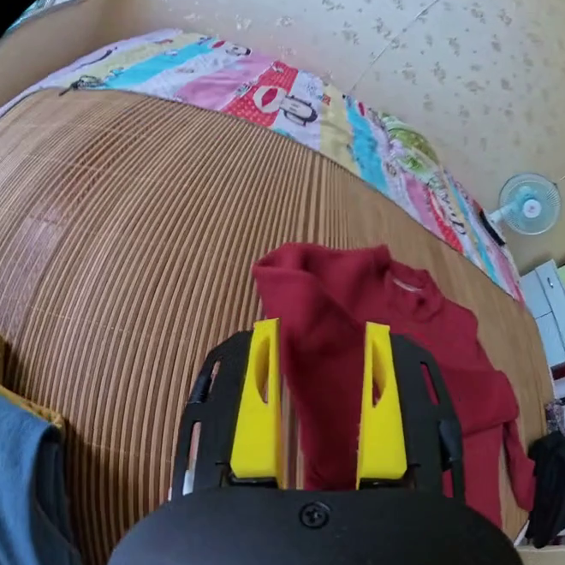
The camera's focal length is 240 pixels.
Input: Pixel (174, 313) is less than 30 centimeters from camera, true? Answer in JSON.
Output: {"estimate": true}
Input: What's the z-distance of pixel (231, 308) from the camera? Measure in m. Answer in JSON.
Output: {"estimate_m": 0.228}
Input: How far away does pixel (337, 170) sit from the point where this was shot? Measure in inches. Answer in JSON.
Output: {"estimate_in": 18.1}
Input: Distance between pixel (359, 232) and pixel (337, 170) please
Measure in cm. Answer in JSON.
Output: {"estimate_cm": 16.5}
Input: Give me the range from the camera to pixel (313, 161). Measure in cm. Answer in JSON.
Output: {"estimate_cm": 43.6}
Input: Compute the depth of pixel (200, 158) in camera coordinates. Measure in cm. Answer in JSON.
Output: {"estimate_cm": 32.2}
